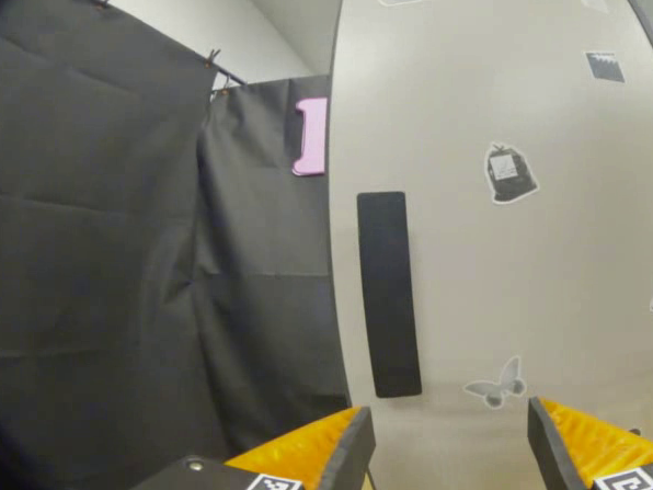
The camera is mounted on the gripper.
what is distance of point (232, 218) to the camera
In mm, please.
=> 1167 mm.
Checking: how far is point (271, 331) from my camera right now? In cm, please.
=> 104.8 cm.
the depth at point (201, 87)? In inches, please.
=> 50.7 in.
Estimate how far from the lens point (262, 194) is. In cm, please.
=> 119.2 cm.
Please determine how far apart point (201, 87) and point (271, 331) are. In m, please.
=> 1.113 m.
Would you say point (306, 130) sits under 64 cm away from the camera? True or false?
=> False.
